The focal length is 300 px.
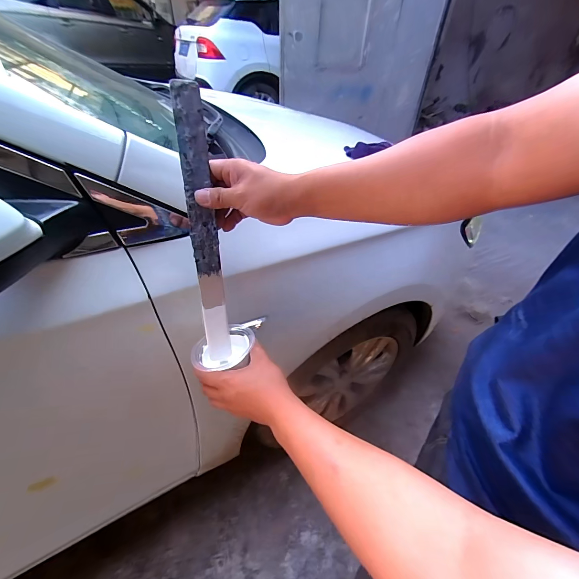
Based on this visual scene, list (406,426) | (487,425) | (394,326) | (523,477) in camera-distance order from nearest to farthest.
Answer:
(523,477) < (487,425) < (394,326) < (406,426)

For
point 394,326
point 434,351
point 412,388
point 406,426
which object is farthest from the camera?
point 434,351

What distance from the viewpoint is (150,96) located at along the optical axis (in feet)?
3.317

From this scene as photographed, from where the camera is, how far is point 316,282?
1.909 ft

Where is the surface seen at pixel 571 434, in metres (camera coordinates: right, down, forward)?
(0.180, 0.093, 0.189)

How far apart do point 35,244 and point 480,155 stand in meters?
0.489

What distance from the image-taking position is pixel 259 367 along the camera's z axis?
1.260 feet

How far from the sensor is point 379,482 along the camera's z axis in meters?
0.246

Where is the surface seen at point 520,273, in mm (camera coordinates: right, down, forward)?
(1541, -110, 1972)

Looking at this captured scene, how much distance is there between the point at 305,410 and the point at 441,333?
146.5cm

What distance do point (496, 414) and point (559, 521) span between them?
7.6 centimetres

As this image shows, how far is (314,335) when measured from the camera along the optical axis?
62.7 centimetres

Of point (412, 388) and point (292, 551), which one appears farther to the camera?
point (412, 388)

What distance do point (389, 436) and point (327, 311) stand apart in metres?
0.812

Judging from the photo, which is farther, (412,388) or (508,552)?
(412,388)

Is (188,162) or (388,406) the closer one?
(188,162)

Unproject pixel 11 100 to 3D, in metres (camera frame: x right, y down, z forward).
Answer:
(-0.323, -0.220, 0.344)

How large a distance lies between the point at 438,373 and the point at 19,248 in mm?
1616

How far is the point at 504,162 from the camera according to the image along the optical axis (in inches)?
10.61

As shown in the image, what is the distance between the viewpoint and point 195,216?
0.360 meters

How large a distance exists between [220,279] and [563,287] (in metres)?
0.357

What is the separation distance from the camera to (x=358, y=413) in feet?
4.014

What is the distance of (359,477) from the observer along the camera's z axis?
0.832 ft
